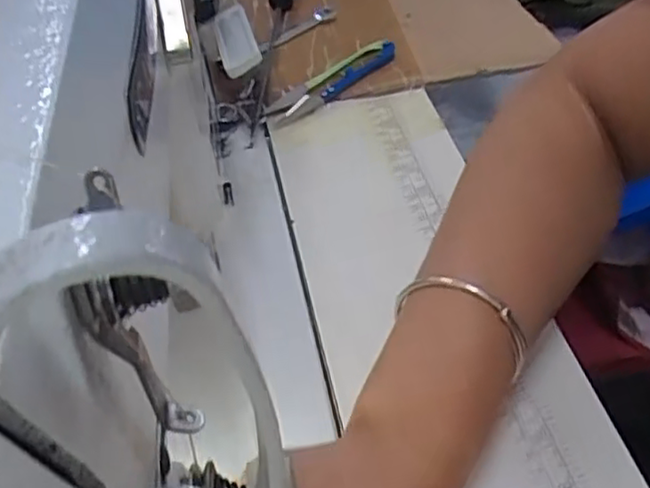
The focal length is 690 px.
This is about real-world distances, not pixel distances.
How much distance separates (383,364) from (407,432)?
41 mm

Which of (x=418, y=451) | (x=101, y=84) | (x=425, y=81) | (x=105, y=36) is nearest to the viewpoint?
(x=418, y=451)

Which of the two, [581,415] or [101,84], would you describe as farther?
[101,84]

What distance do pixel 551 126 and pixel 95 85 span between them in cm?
30.4

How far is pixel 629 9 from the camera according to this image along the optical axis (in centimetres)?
31.0

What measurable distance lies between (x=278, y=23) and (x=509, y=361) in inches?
16.53

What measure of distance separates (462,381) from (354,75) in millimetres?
303

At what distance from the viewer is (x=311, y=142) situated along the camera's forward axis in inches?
18.79

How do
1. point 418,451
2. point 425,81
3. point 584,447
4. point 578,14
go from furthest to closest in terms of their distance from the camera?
point 578,14
point 425,81
point 584,447
point 418,451

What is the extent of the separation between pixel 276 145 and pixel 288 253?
0.256ft

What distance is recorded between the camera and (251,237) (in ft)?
1.45

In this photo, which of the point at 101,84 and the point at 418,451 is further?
the point at 101,84

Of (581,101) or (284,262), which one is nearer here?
(581,101)

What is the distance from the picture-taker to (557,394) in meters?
0.32

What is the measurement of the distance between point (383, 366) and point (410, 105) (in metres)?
0.26

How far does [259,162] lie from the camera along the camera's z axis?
47.8 cm

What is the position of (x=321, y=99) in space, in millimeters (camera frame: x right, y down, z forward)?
(-2, -107, 512)

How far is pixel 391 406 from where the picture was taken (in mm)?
287

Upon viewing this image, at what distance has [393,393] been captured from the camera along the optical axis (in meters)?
0.29

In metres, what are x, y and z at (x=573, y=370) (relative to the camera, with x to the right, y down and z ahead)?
(0.116, 0.059, 0.322)

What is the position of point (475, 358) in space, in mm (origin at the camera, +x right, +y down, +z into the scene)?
(63, 47, 287)

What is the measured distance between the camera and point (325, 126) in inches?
19.37

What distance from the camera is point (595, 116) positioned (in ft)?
1.03
